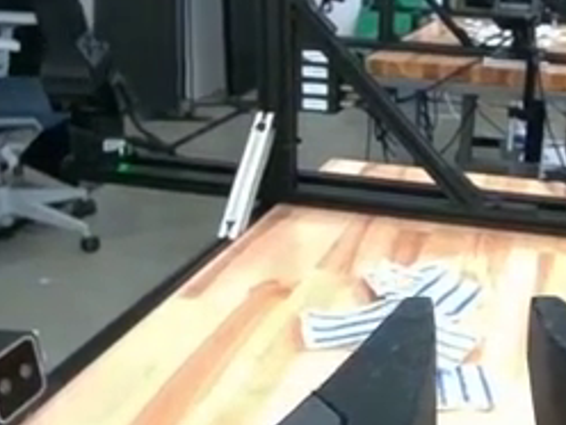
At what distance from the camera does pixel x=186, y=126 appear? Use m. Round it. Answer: Its depth is about 3.89 metres.
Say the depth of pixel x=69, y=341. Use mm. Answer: It's 2247 millimetres away.
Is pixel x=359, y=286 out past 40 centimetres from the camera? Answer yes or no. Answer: yes
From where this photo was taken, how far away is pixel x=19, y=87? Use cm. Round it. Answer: The camera is 278 centimetres from pixel x=19, y=87.
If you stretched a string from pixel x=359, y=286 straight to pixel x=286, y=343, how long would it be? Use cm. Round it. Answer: 11 centimetres or so.
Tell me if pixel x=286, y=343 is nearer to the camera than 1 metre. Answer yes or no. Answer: yes
